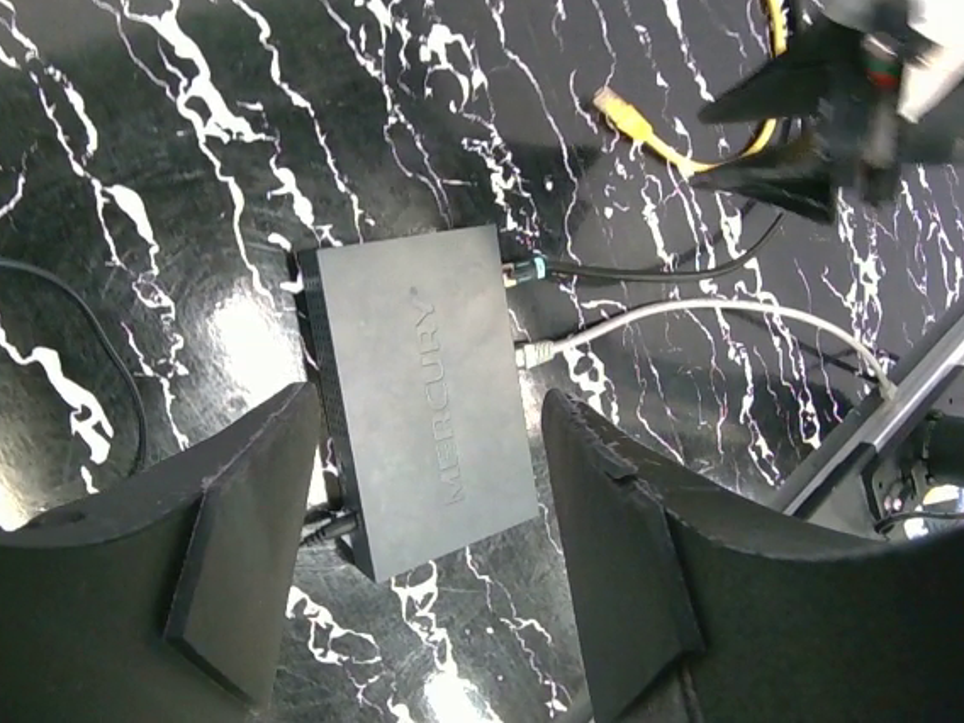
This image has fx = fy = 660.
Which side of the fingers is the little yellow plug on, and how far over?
The arm's lateral step to align the jaws with the little yellow plug is 4.4 inches to the right.
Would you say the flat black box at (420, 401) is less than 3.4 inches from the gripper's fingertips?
No
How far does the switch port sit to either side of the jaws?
Lining my fingers up with the switch port takes a sideways move of 1.6 inches to the right.
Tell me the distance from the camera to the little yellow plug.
The depth of the little yellow plug is 16.2 inches.
